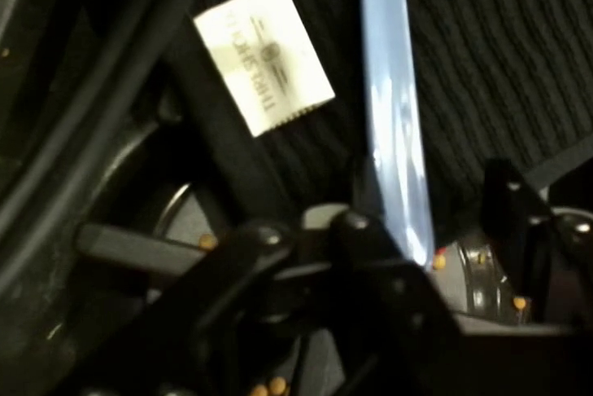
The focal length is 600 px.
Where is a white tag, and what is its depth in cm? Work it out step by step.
Position in the image: (250, 28)
Edge pixels: (223, 78), (308, 35)
Span in pixels = √((308 - 223)² + (78 - 35)²) = 95 px
Physical span ≈ 2.9 cm
Depth = focal length · physical span / span in pixels = 600 · 2.9 / 95 = 18.3 cm
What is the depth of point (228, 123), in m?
0.176
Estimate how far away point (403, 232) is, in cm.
17.0
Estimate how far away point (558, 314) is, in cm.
13.3
